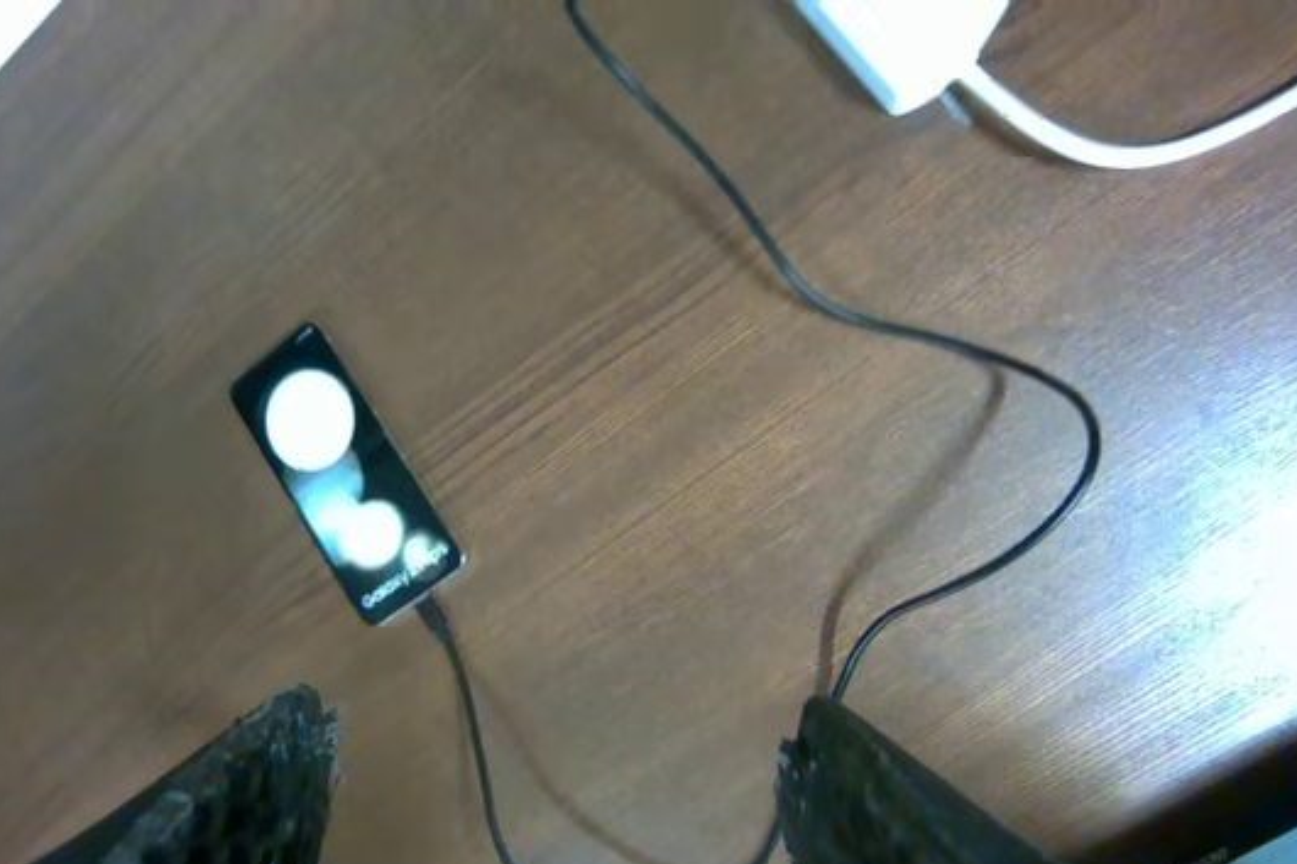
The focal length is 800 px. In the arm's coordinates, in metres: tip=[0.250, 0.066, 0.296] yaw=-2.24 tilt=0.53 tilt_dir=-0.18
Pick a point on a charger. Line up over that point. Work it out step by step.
Charger: pixel (906, 40)
Going straight down, the gripper lands at: (734, 530)
Offset right in the image ~ 0.077 m
Offset up in the image ~ 0.224 m
Image right, in the arm's axes = (cos(yaw), sin(yaw)) = (cos(-2.24), sin(-2.24)) = (-0.620, -0.784)
Image up, in the arm's axes = (-sin(yaw), cos(yaw)) = (0.784, -0.620)
Move = offset right * image right + offset up * image up = 0.077 * (-0.620, -0.784) + 0.224 * (0.784, -0.620) = (0.128, -0.199) m
Goal = tip + move = (0.250, 0.066) + (0.128, -0.199) = (0.378, -0.133) m
Distance to move = sqrt(0.128**2 + (-0.199)**2) = 0.237 m
Lined up already (within 0.02 m)? 0.237 >= 0.02, so no
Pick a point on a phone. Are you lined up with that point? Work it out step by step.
Phone: pixel (390, 549)
Going straight down, the gripper lands at: (734, 530)
Offset right in the image ~ -0.185 m
Offset up in the image ~ -0.015 m
Image right, in the arm's axes = (cos(yaw), sin(yaw)) = (cos(-2.24), sin(-2.24)) = (-0.620, -0.784)
Image up, in the arm's axes = (-sin(yaw), cos(yaw)) = (0.784, -0.620)
Move = offset right * image right + offset up * image up = -0.185 * (-0.620, -0.784) + (-0.015) * (0.784, -0.620) = (0.103, 0.154) m
Goal = tip + move = (0.250, 0.066) + (0.103, 0.154) = (0.353, 0.220) m
Distance to move = sqrt(0.103**2 + 0.154**2) = 0.185 m
Lined up (within 0.02 m)? 0.185 >= 0.02, so no
